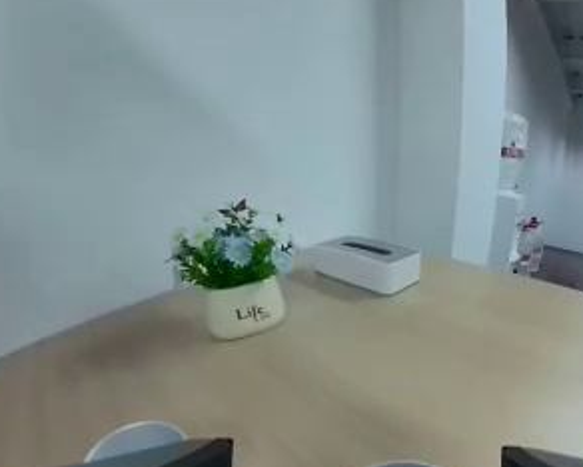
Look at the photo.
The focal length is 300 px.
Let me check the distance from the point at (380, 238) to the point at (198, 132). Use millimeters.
742 mm
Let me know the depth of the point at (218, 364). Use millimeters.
378 mm
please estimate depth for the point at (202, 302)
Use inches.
22.7 in
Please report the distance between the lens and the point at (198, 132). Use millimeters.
672 mm
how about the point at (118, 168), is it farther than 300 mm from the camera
yes
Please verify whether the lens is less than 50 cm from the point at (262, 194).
no
